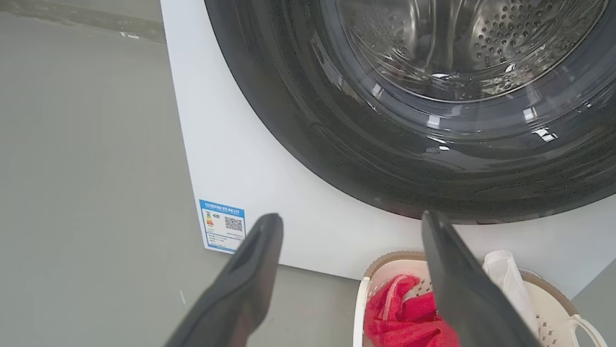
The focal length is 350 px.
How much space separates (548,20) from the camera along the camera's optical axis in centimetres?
31.3

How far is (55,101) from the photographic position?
3.263 feet

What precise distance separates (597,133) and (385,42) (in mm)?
236

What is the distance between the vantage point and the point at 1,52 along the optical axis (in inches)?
46.30

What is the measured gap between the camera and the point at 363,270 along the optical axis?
57.2cm

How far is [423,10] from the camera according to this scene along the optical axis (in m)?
0.349

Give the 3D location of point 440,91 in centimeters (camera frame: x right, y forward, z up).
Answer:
(15.1, 38.6, 9.4)

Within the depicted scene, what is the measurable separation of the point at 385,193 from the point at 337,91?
0.434 ft

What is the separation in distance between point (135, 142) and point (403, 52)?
732 mm

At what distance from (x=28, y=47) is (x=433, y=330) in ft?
4.701

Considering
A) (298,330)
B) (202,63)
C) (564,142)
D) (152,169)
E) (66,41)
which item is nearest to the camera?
(564,142)

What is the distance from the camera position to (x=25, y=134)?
35.04 inches

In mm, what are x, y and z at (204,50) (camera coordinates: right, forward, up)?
(-110, 400, 133)

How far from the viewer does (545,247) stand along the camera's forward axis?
1.471ft

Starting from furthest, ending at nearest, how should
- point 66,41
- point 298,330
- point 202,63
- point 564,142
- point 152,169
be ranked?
point 66,41 → point 152,169 → point 298,330 → point 202,63 → point 564,142

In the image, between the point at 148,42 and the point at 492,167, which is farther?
the point at 148,42

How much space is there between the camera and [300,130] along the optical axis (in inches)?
15.37

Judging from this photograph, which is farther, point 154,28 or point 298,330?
point 154,28

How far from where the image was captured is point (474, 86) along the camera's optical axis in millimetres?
373

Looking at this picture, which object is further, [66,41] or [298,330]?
[66,41]

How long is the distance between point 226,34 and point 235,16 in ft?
0.066

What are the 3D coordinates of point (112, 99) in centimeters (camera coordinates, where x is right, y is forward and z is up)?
(-53.0, 102.1, 20.2)

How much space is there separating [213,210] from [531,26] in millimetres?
486
